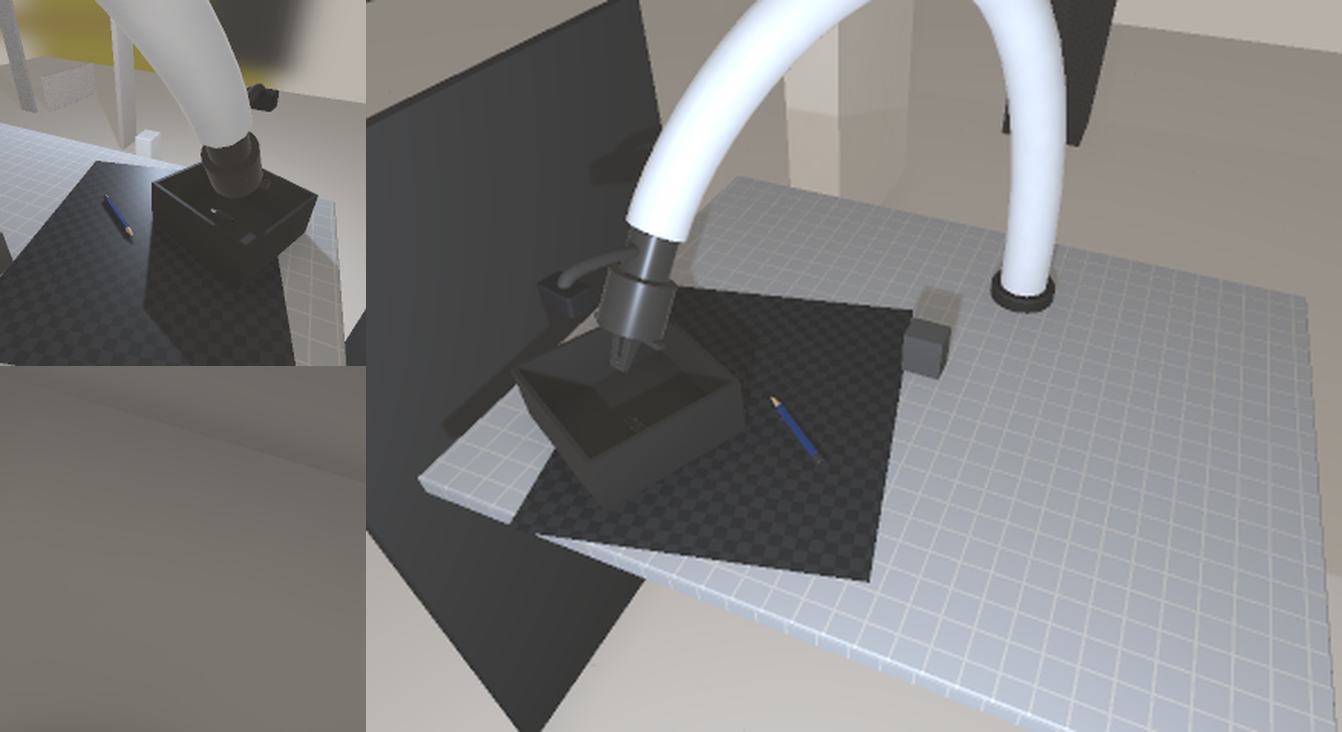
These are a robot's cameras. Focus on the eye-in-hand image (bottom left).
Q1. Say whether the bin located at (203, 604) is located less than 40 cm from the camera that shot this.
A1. yes

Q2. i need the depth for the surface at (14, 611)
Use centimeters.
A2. 19.4 cm, roughly.

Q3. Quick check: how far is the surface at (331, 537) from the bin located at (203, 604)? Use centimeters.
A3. Around 3.3 cm.

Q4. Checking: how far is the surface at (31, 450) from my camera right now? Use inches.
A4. Estimated at 7.8 in.

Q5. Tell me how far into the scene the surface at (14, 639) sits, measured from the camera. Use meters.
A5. Around 0.193 m.

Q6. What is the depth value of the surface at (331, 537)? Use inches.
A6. Estimated at 7.7 in.

